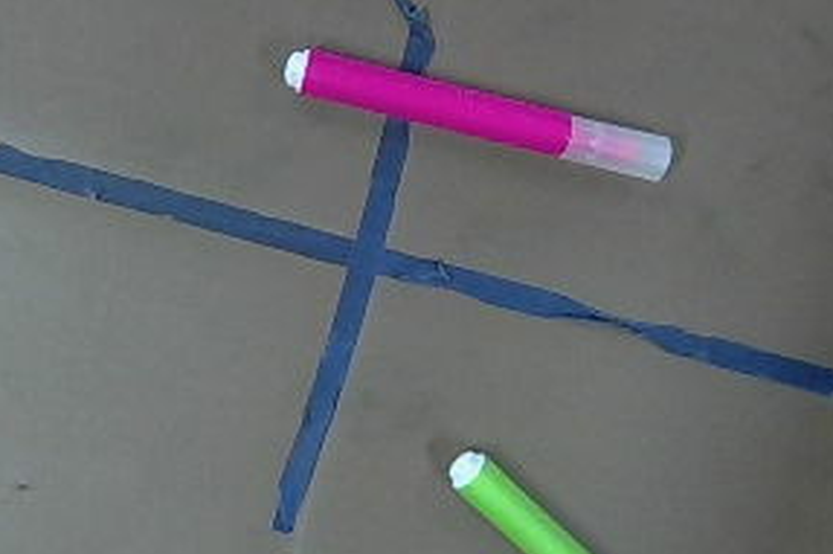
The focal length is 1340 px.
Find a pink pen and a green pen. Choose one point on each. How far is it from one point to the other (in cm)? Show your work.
Pink pen: at (323, 76), depth ≈ 45.2 cm
Green pen: at (477, 477), depth ≈ 46.3 cm
Difference across the image ≈ 14.7 cm
Depth difference = 46.3 - 45.2 = 1.1 cm
Distance = √(difference across the image² + depth difference²) = √(14.7² + 1.1²) = 14.7 cm
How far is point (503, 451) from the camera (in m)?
0.475
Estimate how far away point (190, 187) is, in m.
0.463
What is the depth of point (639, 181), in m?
0.470
